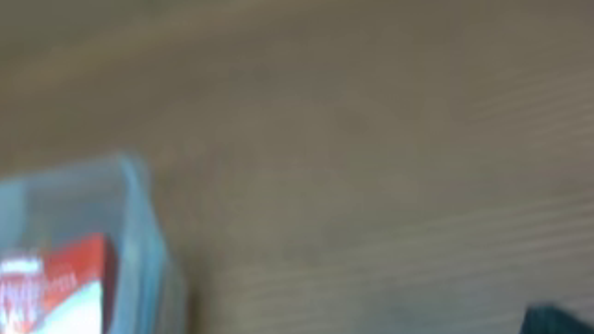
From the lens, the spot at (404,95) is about 46 cm away.
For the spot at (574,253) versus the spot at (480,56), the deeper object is the spot at (480,56).
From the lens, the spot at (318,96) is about 48 cm away.
